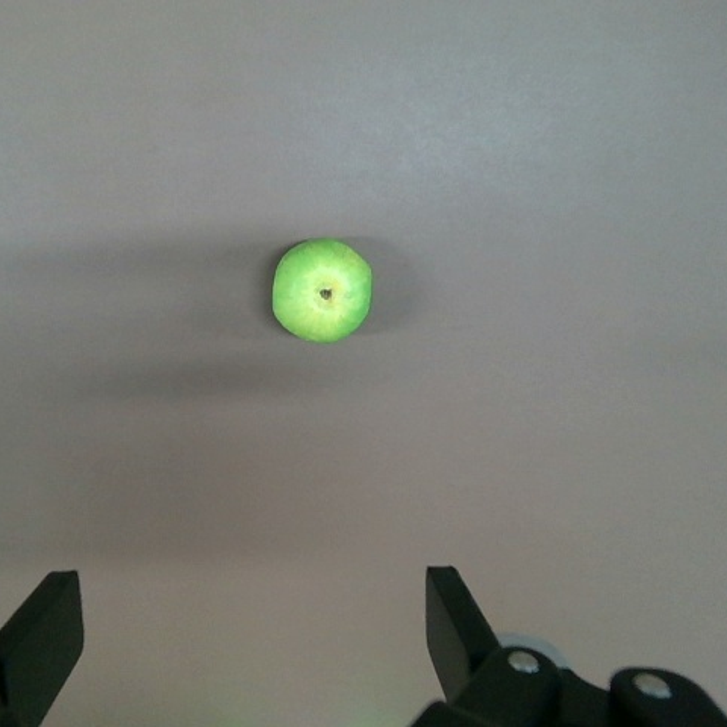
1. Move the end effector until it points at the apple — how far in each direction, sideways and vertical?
Right by 0.036 m / up by 0.090 m.
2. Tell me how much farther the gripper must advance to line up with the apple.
~0.271 m.
